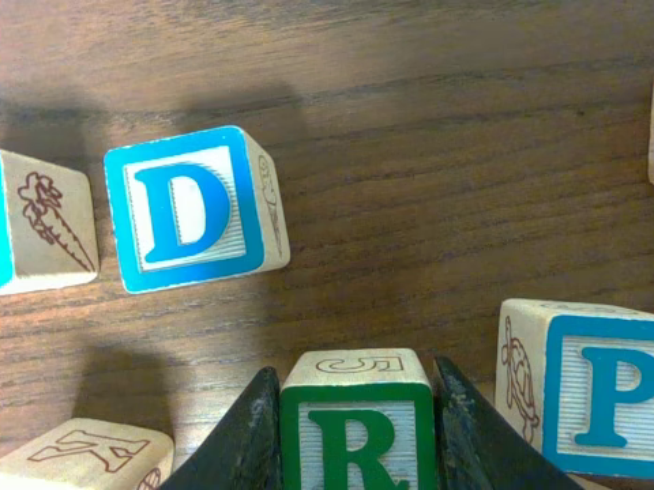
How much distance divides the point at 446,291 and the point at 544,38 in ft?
0.239

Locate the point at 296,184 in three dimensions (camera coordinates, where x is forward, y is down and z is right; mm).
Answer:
(120, -16, -8)

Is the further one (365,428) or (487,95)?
(487,95)

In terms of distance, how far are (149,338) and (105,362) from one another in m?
0.014

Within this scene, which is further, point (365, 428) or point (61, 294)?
point (61, 294)

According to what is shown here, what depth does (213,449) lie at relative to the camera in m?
0.066

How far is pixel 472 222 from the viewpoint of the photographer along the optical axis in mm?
115

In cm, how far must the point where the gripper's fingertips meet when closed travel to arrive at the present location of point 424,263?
4.2

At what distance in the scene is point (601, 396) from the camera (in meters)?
0.081

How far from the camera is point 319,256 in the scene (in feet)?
0.388

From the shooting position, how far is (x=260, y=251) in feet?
0.291

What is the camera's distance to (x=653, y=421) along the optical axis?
0.080m

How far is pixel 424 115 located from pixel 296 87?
0.035 m

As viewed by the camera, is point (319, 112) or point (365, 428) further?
point (319, 112)

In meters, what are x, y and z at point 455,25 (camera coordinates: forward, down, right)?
(0.117, -0.059, 0.035)

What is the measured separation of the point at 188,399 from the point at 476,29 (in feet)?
0.414

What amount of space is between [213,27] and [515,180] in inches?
3.64

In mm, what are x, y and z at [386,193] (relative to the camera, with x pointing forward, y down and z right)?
(117, -14, 16)

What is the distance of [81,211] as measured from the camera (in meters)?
0.119

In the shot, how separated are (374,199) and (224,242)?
0.147 ft

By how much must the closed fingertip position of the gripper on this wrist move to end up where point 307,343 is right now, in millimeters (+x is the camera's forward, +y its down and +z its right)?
(23, -8, -9)

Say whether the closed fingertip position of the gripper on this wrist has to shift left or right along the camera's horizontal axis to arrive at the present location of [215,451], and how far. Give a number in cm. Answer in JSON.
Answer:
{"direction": "left", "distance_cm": 2.0}

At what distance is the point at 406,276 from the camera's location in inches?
4.57

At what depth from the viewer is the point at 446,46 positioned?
4.61 inches
